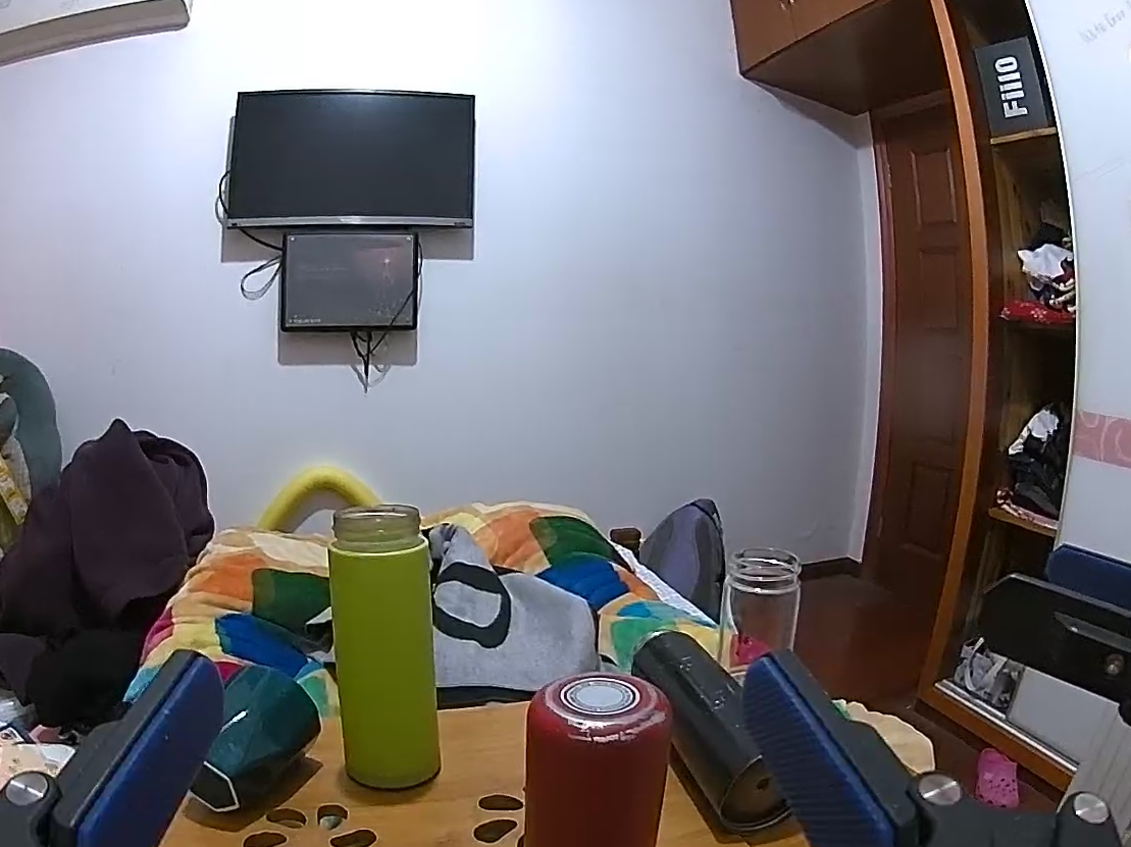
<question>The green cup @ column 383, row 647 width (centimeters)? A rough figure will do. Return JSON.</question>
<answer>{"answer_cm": 6}</answer>
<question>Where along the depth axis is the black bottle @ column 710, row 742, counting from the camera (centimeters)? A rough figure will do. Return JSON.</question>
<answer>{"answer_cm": 34}</answer>
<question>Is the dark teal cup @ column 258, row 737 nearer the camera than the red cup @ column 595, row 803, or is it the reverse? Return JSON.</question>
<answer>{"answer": "red cup"}</answer>
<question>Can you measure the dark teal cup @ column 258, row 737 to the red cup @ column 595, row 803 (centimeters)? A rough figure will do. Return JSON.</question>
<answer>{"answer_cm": 22}</answer>
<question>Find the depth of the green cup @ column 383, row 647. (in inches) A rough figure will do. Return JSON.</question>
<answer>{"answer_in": 14}</answer>
